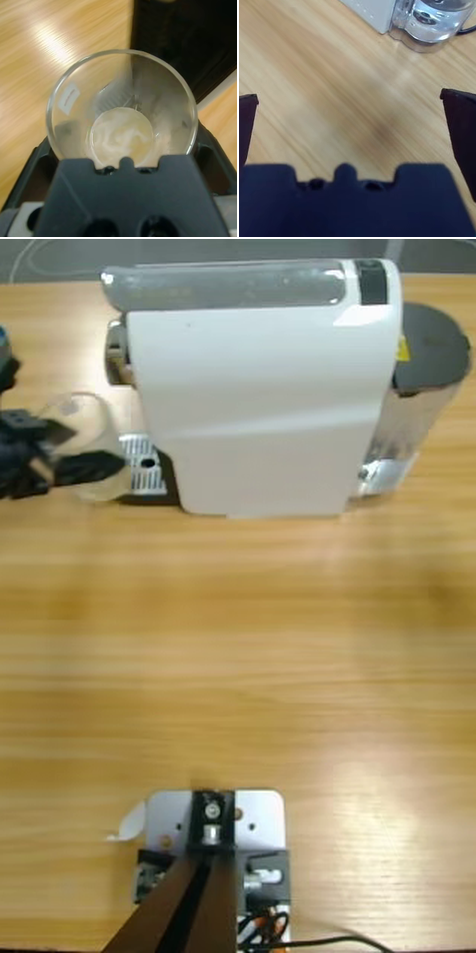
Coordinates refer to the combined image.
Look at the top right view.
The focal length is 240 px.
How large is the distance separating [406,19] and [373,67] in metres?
0.067

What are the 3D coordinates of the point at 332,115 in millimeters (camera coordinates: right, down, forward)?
(-30, -3, 281)

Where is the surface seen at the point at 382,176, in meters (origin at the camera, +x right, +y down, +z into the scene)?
(0.027, 0.064, 0.266)

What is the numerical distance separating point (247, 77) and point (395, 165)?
0.687 feet

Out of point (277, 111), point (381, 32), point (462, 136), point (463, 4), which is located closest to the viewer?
point (462, 136)

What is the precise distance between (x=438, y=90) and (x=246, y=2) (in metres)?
0.284

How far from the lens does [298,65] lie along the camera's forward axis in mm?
296

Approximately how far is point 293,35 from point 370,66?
0.363ft

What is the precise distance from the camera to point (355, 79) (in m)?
0.293

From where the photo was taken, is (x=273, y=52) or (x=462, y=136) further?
(x=273, y=52)

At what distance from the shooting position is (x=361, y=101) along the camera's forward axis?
0.286 metres

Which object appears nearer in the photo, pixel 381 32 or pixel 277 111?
pixel 277 111

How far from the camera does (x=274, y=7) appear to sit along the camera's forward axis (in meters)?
0.316

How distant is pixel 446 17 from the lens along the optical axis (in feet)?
0.784

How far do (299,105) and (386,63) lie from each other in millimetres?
120

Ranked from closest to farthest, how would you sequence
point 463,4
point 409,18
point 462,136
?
point 462,136
point 463,4
point 409,18

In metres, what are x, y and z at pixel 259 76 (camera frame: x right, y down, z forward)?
(-0.123, -0.053, 0.291)

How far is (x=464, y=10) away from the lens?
23.3 centimetres

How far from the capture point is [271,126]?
0.276 m

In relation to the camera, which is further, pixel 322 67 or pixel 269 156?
pixel 322 67

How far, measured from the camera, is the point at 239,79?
289 millimetres

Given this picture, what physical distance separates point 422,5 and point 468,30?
0.108 metres

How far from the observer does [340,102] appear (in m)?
0.285
